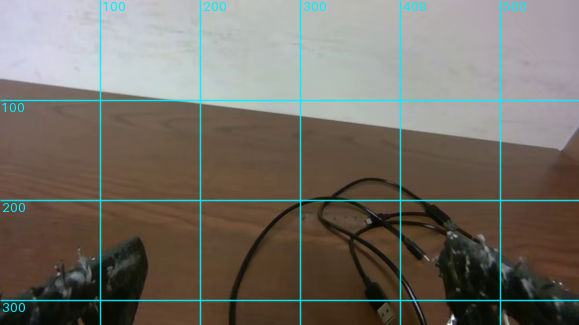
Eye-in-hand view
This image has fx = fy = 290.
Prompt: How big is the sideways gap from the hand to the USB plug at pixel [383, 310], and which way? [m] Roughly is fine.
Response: 0.08 m to the right, roughly.

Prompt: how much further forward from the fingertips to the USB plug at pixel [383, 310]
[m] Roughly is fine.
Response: Something like 0.11 m.

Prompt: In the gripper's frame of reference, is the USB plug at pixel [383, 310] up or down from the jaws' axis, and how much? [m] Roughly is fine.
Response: Nudge it 0.15 m down.

